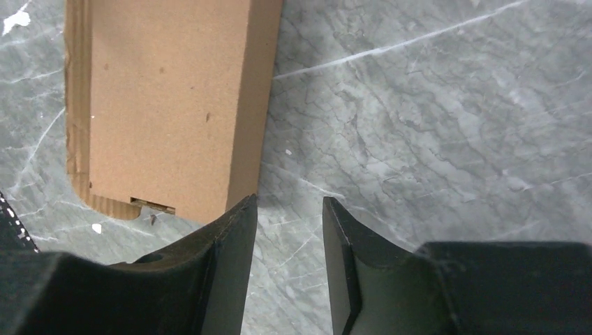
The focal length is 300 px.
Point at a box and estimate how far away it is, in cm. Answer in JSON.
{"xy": [169, 76], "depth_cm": 15.6}
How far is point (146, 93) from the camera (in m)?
0.161
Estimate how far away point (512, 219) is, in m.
0.175
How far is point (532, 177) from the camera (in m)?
0.169
